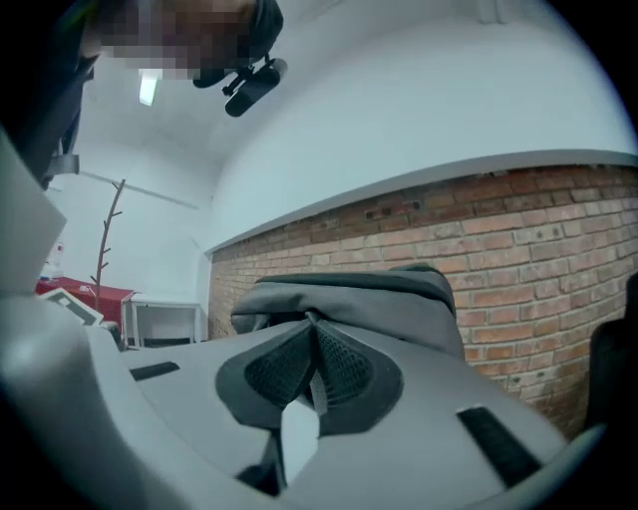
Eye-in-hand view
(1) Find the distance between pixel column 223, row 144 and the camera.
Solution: 194.3 cm
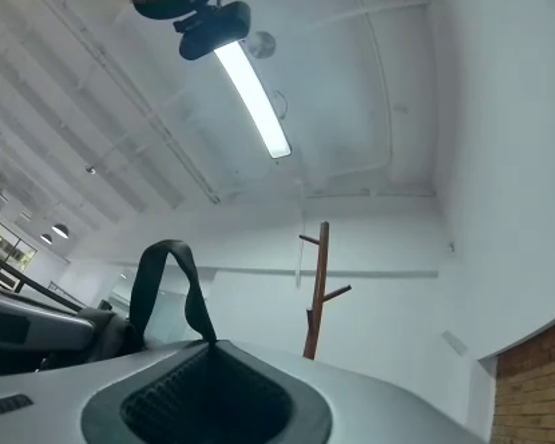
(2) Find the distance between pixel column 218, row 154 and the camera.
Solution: 268.5 cm
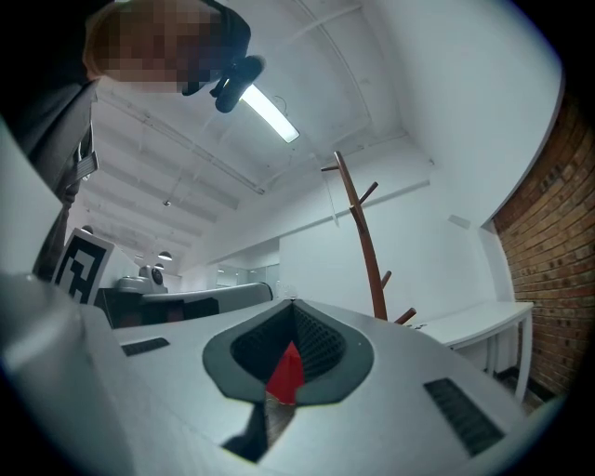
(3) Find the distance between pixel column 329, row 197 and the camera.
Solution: 196.6 cm
